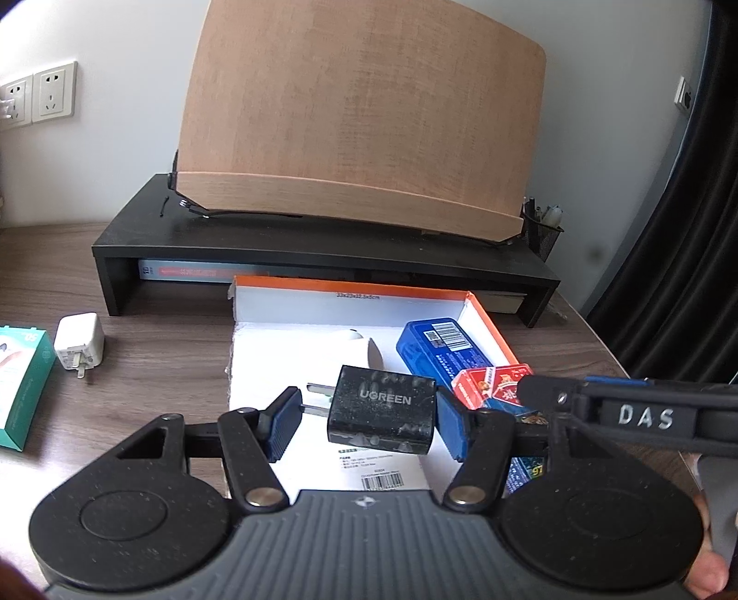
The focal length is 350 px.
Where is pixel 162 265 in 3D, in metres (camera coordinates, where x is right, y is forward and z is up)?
(-0.210, 0.305, 0.051)

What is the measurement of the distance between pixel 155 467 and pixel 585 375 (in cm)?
44.0

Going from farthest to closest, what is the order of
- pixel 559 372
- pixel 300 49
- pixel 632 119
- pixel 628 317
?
pixel 628 317 > pixel 632 119 > pixel 559 372 > pixel 300 49

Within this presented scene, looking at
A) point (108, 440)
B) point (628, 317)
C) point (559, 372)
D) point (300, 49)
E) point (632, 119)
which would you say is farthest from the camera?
point (628, 317)

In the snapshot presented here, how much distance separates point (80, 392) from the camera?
0.642ft

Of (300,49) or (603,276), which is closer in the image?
(300,49)

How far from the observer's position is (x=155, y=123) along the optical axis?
1.100 ft

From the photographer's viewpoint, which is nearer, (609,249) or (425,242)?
(425,242)

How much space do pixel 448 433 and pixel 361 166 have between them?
276 millimetres

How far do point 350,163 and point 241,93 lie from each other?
129mm

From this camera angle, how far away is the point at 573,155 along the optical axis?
0.497 meters

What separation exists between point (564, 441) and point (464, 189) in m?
0.333

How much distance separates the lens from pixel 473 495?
0.061 meters

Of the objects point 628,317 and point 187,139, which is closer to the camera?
point 187,139

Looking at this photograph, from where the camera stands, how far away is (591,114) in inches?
17.51

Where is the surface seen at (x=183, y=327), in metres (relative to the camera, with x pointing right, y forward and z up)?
(-0.166, 0.279, -0.011)

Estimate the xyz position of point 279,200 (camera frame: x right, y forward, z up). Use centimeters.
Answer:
(-8.1, 29.8, 10.6)

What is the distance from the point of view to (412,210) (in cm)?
33.7

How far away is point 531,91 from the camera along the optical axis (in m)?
0.318

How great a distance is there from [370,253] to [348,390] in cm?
18.0

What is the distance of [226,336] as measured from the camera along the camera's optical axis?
28.5cm

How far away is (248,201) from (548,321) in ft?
1.343

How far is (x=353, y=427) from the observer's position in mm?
131
